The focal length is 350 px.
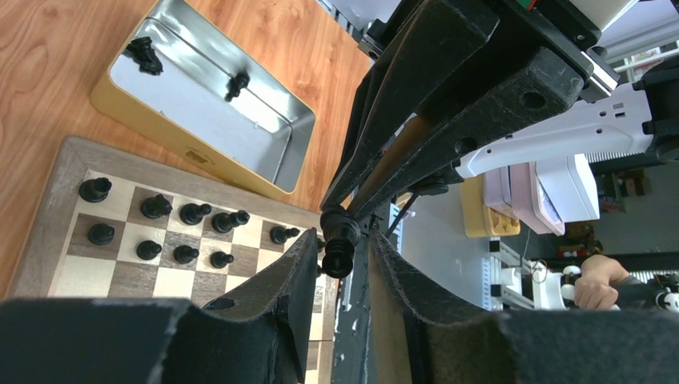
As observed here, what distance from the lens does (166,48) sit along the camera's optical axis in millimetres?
337

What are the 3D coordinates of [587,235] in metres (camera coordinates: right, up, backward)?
(2.697, -0.450, -3.831)

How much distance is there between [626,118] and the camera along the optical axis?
0.342m

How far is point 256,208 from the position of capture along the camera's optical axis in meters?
0.356

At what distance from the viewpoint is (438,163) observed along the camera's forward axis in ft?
0.512

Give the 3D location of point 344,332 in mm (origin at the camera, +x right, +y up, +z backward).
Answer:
(-1, -180, -453)

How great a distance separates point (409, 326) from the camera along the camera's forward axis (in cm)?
6.4

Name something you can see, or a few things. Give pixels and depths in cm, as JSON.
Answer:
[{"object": "open tin", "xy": [204, 120], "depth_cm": 35.6}]

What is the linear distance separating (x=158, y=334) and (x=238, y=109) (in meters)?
0.389

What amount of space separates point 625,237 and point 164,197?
4484 millimetres

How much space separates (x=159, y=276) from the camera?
276mm

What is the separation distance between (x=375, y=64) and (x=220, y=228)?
8.48 inches

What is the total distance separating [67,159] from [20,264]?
0.246 feet

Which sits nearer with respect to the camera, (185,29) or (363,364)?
(185,29)

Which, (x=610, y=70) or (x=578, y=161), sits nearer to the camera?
(x=610, y=70)

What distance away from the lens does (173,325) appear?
0.032 meters

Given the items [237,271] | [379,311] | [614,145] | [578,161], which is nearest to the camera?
[379,311]

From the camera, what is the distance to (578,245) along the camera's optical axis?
12.621 ft
